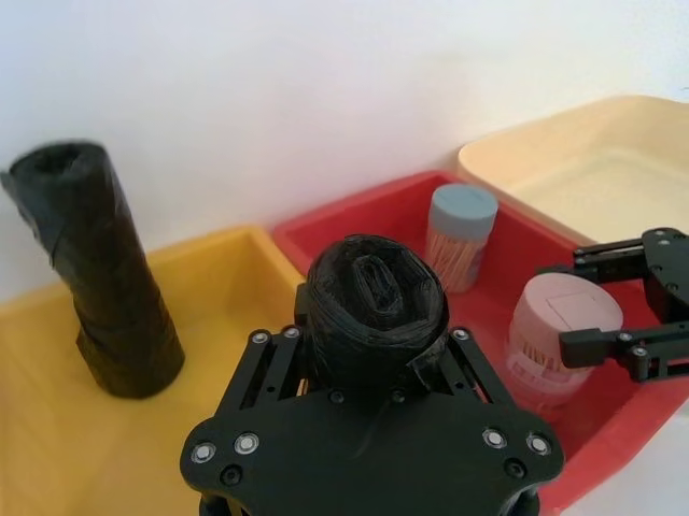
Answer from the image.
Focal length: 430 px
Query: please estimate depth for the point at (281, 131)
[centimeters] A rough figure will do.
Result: Maybe 30 cm.
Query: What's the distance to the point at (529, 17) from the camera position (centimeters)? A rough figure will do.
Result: Looks like 39 cm.
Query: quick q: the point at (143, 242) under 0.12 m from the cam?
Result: No
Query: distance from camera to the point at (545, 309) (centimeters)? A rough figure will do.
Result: 23 cm.
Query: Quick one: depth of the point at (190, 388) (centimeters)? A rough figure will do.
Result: Close to 29 cm.
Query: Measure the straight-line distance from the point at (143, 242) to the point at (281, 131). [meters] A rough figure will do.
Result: Approximately 0.12 m.
